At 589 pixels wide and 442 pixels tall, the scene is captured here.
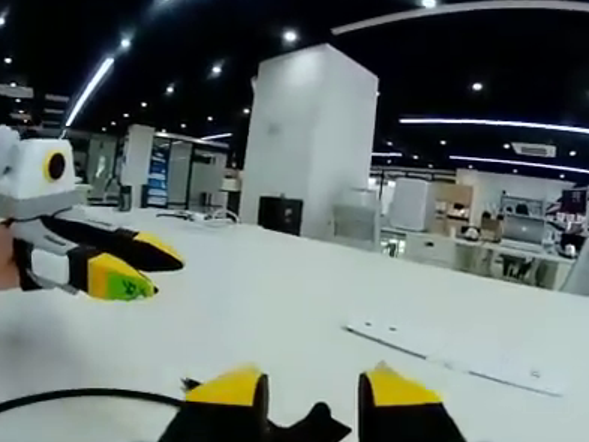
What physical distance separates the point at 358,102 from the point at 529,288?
2780mm

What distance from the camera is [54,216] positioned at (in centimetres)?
21.6

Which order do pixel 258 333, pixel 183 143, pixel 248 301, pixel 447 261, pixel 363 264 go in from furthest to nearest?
pixel 183 143, pixel 447 261, pixel 363 264, pixel 248 301, pixel 258 333

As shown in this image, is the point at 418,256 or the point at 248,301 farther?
the point at 418,256

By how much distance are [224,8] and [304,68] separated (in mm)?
1020

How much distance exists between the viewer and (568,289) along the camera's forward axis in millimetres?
996

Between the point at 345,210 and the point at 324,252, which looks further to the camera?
the point at 345,210

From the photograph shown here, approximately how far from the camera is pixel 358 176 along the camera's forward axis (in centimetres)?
312.7

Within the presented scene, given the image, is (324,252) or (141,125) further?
(141,125)

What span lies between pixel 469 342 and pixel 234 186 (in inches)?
138.41

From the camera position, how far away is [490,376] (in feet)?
0.86

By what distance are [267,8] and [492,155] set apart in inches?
172.04

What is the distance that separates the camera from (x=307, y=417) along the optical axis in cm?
20.9

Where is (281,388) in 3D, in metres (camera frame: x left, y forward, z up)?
(0.013, 0.247, -0.146)

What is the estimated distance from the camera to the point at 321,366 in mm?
294

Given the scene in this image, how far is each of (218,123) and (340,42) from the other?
281.2cm

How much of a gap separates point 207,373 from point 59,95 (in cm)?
596.6

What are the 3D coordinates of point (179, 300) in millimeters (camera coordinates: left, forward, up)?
(166, 422, -113)

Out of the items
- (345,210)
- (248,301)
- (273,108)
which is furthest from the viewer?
(273,108)

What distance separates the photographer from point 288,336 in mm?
357

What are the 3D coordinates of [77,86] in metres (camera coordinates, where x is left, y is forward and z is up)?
(3.549, 3.877, 2.161)

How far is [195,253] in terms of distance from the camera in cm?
73.7

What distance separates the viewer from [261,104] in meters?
3.21
